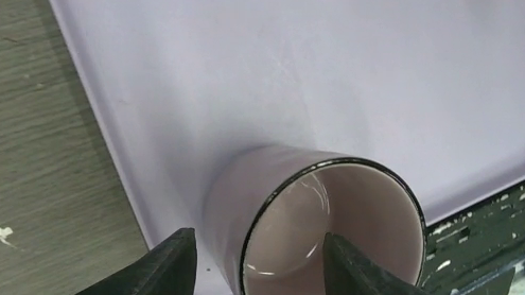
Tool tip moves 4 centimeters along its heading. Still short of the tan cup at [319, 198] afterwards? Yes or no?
Yes
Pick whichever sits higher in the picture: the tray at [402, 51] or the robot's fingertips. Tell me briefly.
The tray at [402, 51] is higher in the picture.
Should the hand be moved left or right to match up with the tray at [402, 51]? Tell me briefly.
Right for the tray.
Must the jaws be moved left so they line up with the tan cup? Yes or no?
No
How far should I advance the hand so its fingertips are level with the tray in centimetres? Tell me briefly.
Looks like 15.4 centimeters.
